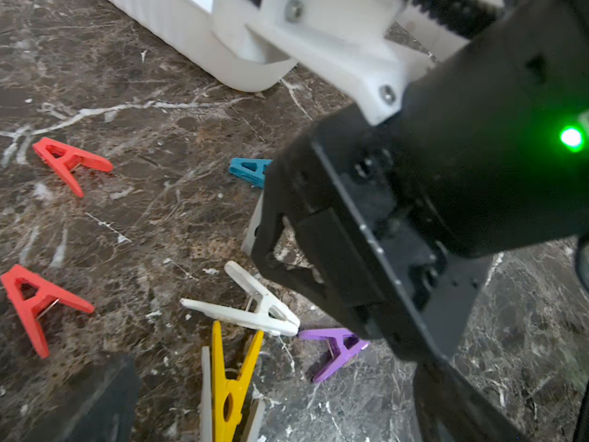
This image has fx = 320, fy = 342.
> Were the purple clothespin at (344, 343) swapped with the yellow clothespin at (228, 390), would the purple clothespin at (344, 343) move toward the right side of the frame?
no
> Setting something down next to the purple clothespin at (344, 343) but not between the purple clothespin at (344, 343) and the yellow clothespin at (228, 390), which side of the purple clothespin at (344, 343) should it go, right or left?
right
